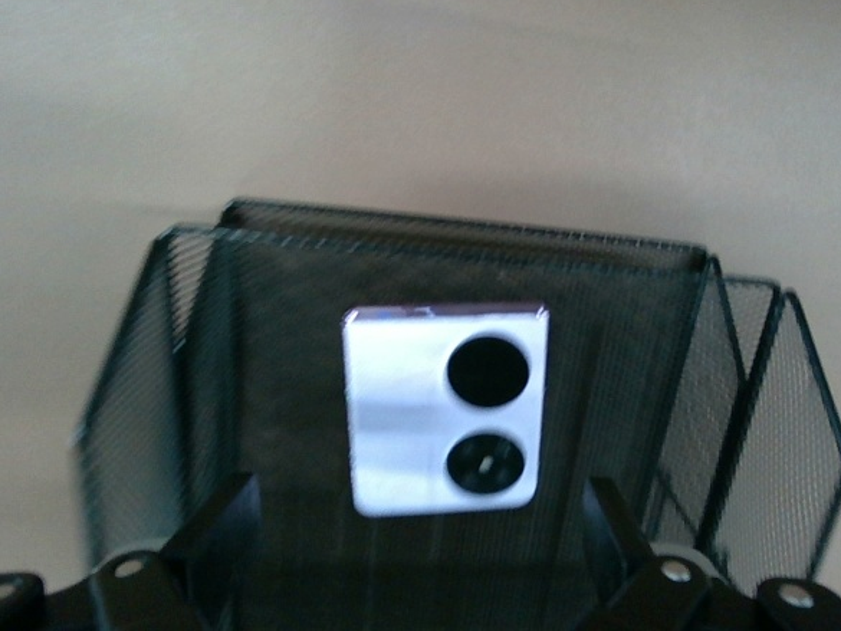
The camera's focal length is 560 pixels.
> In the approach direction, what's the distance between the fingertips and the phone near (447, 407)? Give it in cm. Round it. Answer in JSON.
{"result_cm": 5}
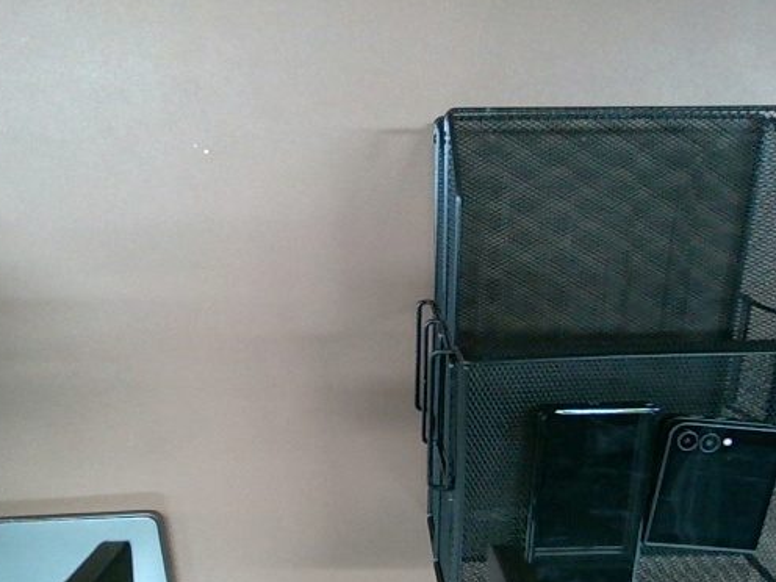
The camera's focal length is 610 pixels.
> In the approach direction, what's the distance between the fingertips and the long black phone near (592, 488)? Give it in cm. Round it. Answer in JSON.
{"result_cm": 19}
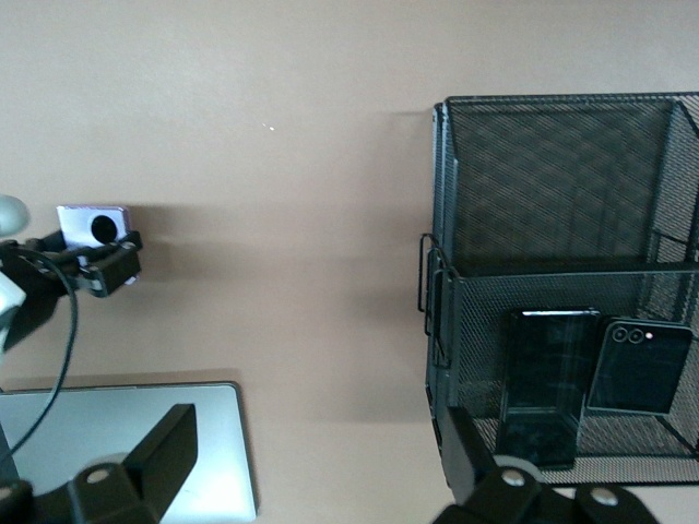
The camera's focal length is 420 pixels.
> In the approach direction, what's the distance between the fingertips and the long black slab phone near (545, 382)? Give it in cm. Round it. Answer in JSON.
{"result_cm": 19}
